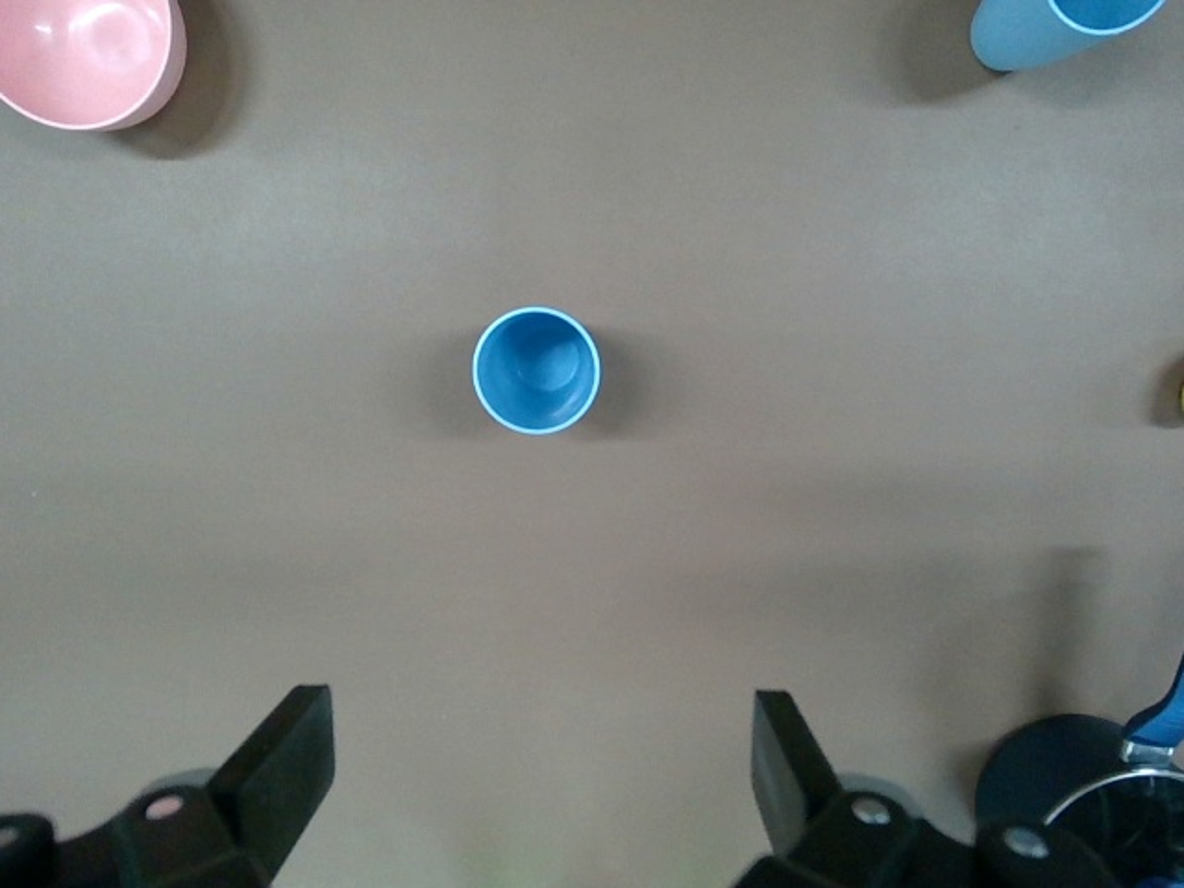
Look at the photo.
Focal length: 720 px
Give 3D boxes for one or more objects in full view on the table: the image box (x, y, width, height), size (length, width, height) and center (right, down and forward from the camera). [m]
blue cup: [472, 307, 129, 128]; [0.082, 0.081, 0.082]; [-0.036, -0.054, 0.506] m

